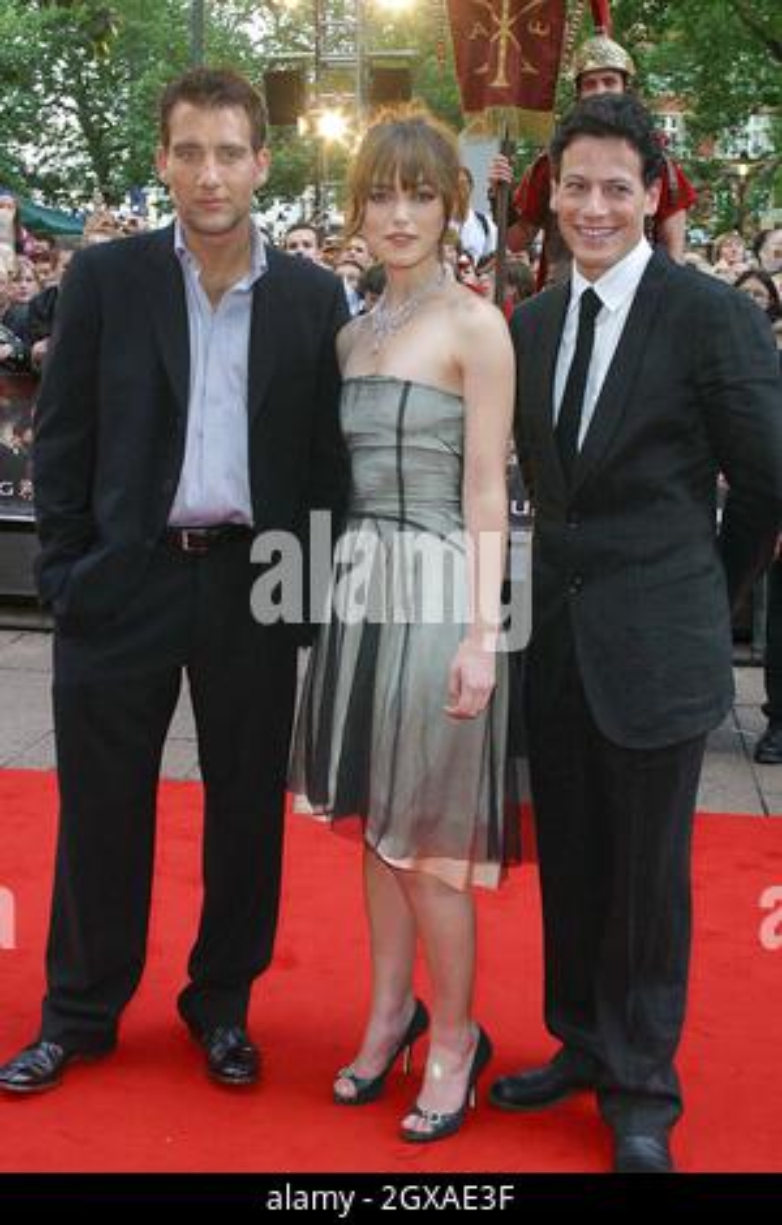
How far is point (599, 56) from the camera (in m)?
5.918
